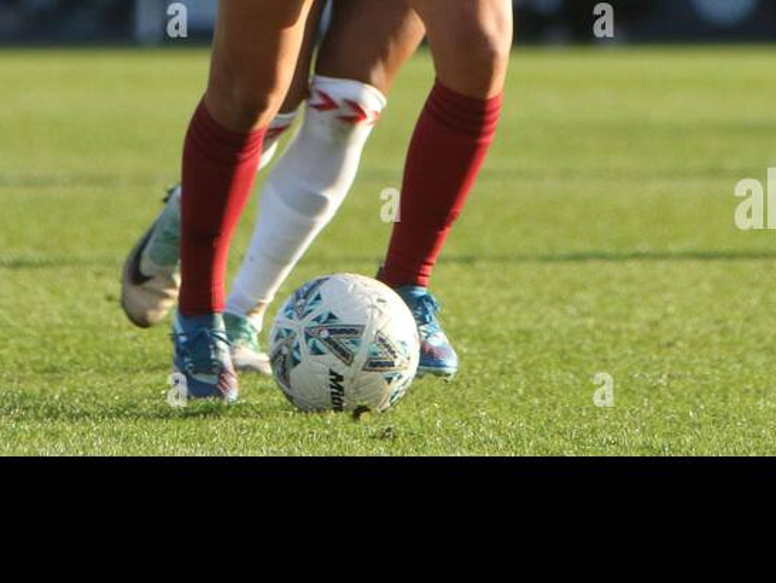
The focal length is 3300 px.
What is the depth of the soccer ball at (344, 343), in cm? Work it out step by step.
Edges: (268, 343), (419, 343)
Real span: about 30.2 cm
Span in pixels = 419 - 268 = 151 px
Depth = focal length * real span / span in pixels = 3300 * 30.2 / 151 = 660.0 cm
